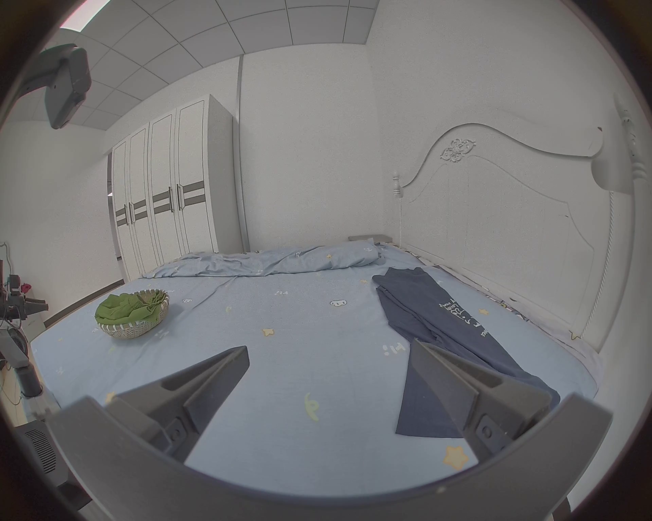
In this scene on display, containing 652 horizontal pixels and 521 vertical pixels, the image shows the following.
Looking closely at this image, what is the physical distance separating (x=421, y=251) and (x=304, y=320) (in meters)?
0.858

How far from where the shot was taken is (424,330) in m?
0.377

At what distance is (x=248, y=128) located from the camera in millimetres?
1559

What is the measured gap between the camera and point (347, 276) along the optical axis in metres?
0.785

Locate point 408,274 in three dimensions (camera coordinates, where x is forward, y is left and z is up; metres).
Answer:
(0.698, -0.347, -0.057)

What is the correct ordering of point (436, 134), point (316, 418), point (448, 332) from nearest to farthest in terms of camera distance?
point (316, 418) < point (448, 332) < point (436, 134)

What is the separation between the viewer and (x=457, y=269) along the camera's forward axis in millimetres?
679

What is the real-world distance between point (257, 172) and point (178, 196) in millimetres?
837

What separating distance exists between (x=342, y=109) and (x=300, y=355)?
219.3 cm

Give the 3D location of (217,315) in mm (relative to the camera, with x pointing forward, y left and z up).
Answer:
(508, 351, -176)

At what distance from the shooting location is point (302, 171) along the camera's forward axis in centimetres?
172.1

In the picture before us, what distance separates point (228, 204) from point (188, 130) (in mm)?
824

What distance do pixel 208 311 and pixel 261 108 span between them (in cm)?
211.0

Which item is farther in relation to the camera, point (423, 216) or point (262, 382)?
point (423, 216)

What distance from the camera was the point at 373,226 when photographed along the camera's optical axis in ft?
6.148

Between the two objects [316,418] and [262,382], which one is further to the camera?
[262,382]

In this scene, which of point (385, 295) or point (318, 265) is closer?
point (385, 295)

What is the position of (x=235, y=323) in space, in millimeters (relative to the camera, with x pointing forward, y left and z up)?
(471, 265, -182)

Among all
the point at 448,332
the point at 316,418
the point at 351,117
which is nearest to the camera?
the point at 316,418

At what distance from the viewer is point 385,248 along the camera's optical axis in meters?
1.201

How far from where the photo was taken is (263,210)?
182.7 centimetres

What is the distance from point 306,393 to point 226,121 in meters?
2.267

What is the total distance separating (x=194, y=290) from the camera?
2.323 feet
